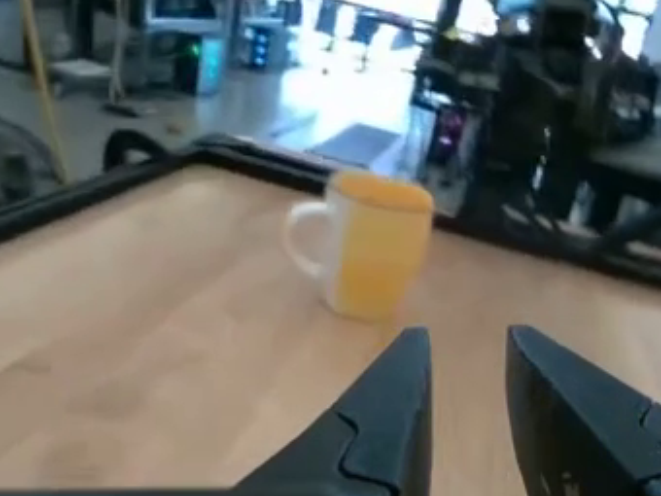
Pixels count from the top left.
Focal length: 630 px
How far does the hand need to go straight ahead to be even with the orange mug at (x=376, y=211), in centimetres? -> 34.9 centimetres
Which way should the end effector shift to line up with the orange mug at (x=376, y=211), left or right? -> left
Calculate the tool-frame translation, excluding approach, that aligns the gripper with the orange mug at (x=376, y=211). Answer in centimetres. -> left 3.4 centimetres and down 8.6 centimetres
